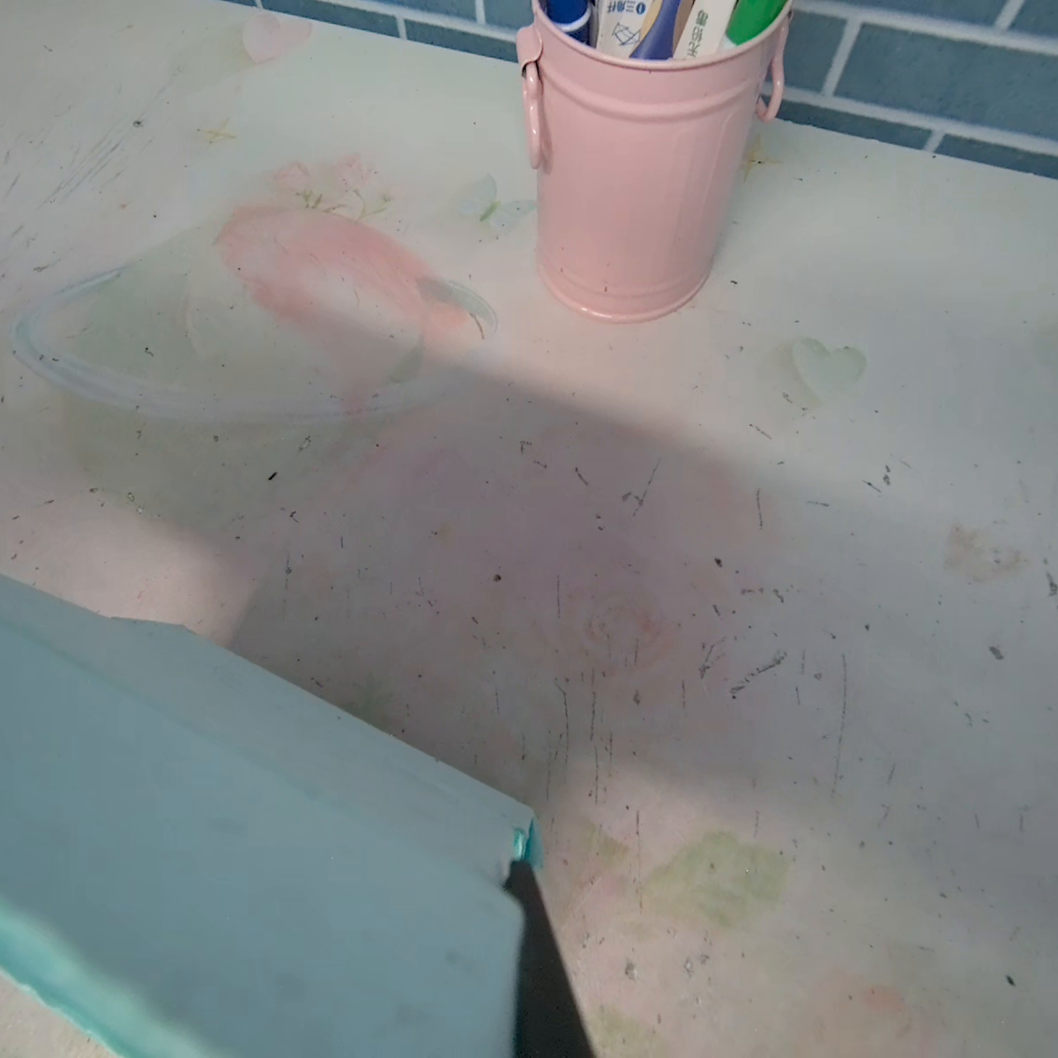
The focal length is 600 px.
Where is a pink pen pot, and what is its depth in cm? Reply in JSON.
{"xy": [635, 130], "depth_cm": 22.5}
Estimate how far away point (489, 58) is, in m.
0.400
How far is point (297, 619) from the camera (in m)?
0.268
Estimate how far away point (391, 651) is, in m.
0.259
